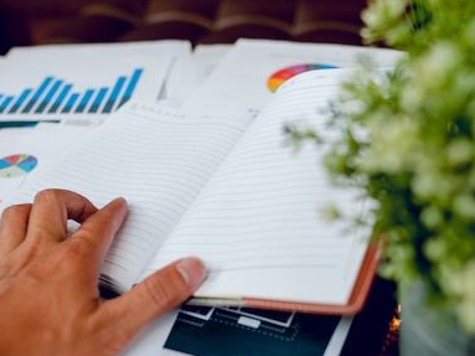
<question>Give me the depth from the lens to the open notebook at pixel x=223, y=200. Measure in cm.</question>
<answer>It's roughly 64.8 centimetres from the lens.</answer>
